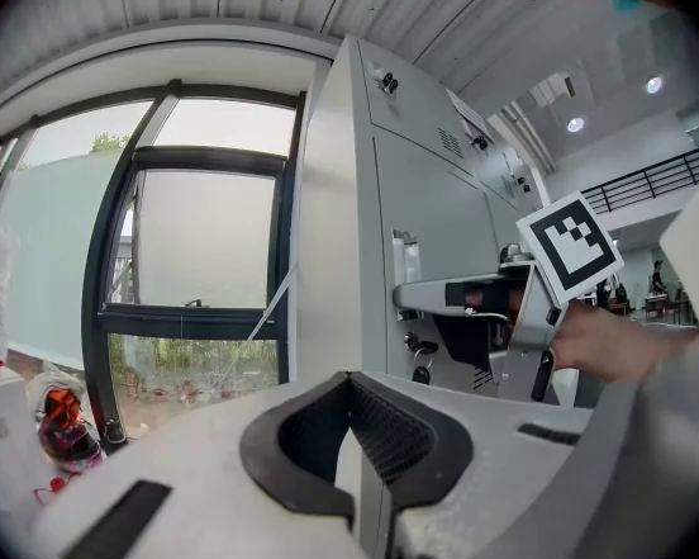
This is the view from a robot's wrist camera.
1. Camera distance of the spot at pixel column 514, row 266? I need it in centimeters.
I'd say 10.9 centimeters.
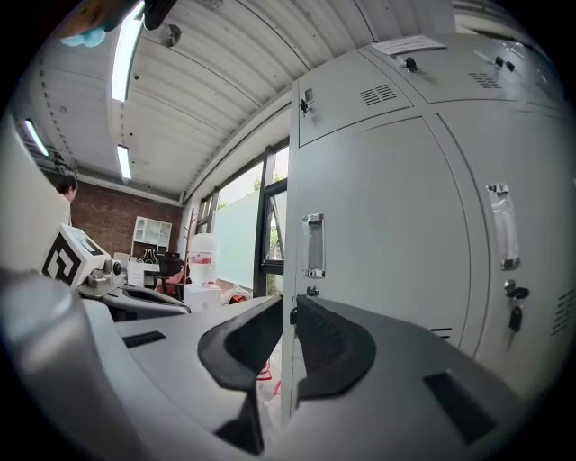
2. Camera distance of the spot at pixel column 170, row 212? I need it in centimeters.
I'd say 327.8 centimeters.
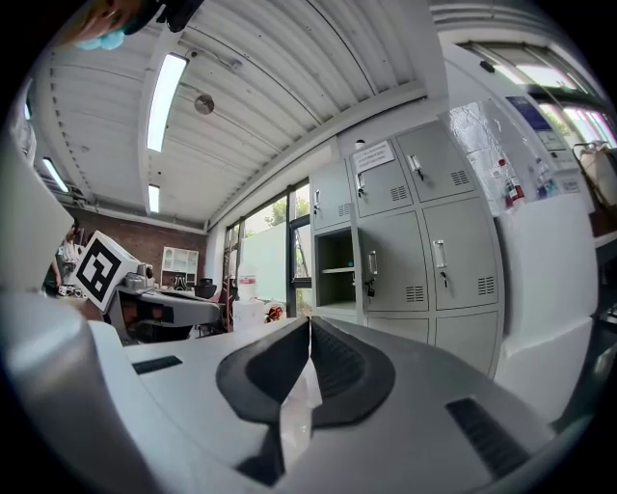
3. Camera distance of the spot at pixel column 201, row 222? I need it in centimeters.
I'd say 402.8 centimeters.
